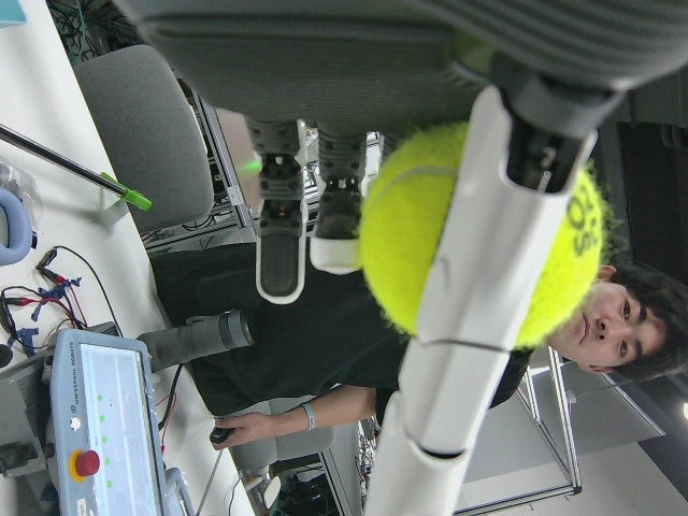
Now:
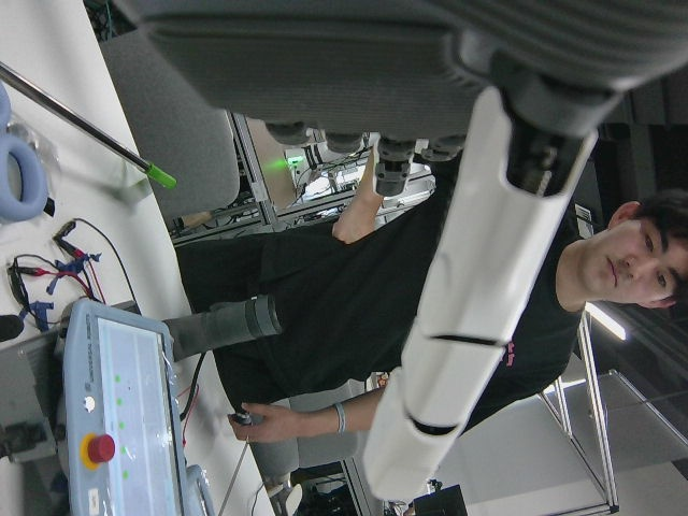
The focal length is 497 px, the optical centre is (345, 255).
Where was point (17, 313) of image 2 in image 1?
[6, 342]
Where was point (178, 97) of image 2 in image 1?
[152, 115]
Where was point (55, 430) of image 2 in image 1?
[45, 448]
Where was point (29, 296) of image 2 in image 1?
[16, 324]
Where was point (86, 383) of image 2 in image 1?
[72, 405]
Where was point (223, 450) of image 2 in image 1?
[201, 452]
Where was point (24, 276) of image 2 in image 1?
[10, 307]
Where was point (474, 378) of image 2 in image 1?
moved
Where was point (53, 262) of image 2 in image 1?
[36, 291]
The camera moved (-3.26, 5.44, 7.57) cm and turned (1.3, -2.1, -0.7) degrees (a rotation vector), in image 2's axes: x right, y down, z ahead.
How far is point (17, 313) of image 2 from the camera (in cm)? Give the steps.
Match in image 1: (6, 342)
Lens distortion: small
With the camera's turn undone = (6, 342) rotated by (-1.3, 2.1, 0.7) degrees = (30, 347)
Parallax in y = 347 - 313 = 34 px
Pixels from centre = 347 - 255 = 92 px
Depth = (focal length * move down - pixels from centre * move ahead) / parallax = (497 * 5.44 - 92 * 7.57) / 34 = (2703.68 - 696.44) / 34 = 2007.24 / 34 = 59.0 cm
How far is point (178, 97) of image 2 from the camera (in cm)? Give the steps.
Match in image 1: (152, 115)
Lens distortion: small
With the camera's turn undone = (152, 115) rotated by (-1.3, 2.1, 0.7) degrees = (175, 127)
Parallax in y = 127 - 97 = 30 px
Pixels from centre = 127 - 255 = -128 px
Depth = (focal length * move down - pixels from centre * move ahead) / parallax = (497 * 5.44 - (-128) * 7.57) / 30 = (2703.68 - (-968.96)) / 30 = 3672.64 / 30 = 122.4 cm
